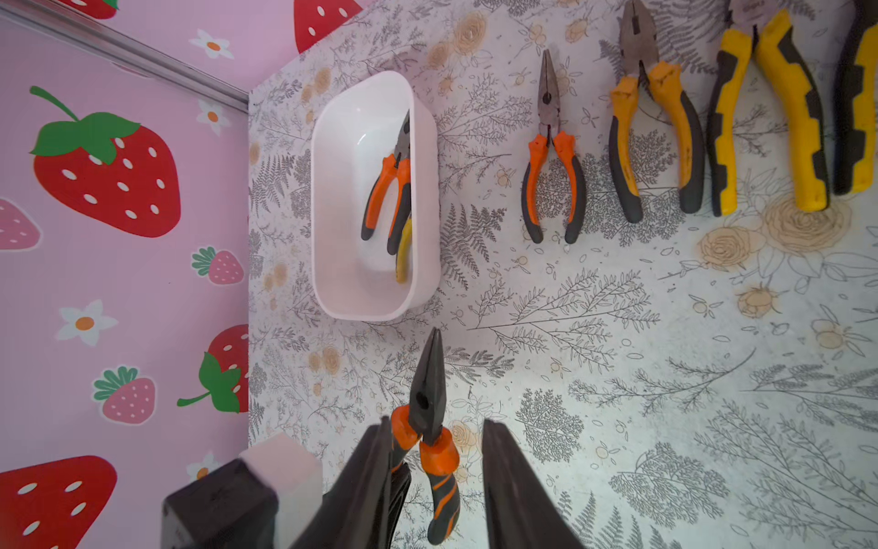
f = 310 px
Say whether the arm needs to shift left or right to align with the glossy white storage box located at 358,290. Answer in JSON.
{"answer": "left"}
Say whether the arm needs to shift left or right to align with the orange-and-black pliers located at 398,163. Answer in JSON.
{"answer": "left"}
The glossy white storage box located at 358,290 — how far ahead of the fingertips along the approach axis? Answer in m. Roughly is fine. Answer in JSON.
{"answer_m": 0.29}
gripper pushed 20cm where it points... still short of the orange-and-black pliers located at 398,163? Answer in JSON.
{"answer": true}
